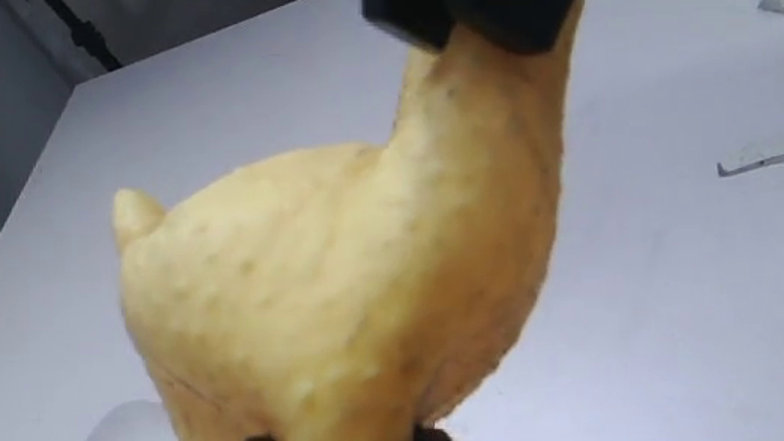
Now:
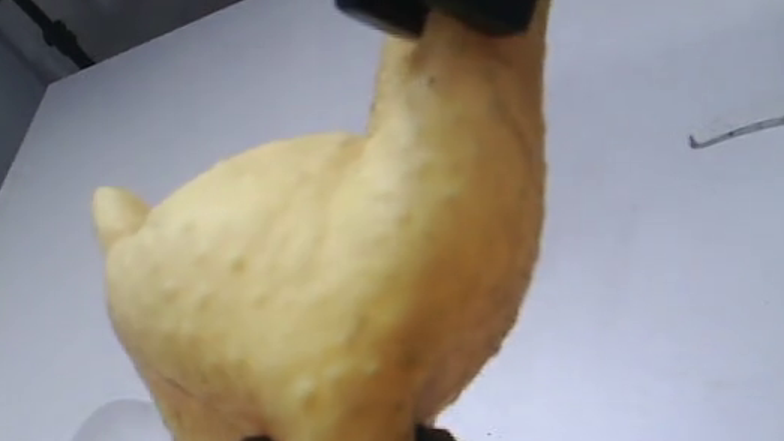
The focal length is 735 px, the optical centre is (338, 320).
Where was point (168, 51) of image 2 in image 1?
[196, 58]
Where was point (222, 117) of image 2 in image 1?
[247, 125]
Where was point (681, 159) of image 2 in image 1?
[707, 187]
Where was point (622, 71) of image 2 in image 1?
[651, 96]
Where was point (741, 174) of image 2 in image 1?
[768, 204]
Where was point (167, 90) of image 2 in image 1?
[193, 96]
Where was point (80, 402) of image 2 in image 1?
[95, 401]
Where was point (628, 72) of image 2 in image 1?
[657, 97]
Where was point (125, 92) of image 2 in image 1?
[151, 96]
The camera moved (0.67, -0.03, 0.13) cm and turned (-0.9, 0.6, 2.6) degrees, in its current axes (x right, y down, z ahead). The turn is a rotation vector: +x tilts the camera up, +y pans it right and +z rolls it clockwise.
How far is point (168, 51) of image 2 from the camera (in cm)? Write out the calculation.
Match in image 1: (196, 58)
Lens distortion: small
With the camera's turn undone = (196, 58) rotated by (0.9, -0.6, -2.6) degrees = (175, 51)
Shift in x = 175 - 168 = 7 px, too small to triangulate
Depth by eye ≈ 74.5 cm
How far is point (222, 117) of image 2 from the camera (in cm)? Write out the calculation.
Match in image 1: (247, 125)
Lens distortion: small
With the camera's turn undone = (247, 125) rotated by (0.9, -0.6, -2.6) degrees = (230, 117)
Shift in x = 230 - 222 = 8 px, too small to triangulate
Depth by eye ≈ 62.7 cm
